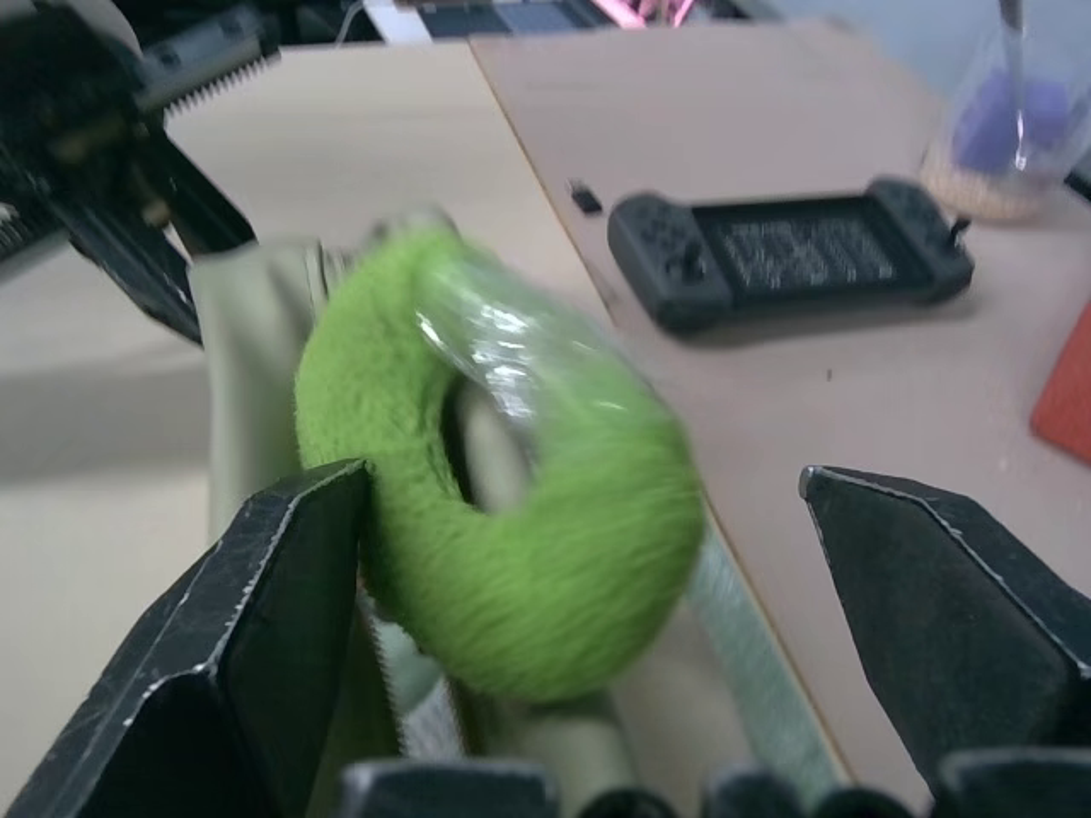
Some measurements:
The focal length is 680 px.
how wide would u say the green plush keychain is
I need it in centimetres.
4.9
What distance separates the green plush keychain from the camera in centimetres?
9.0
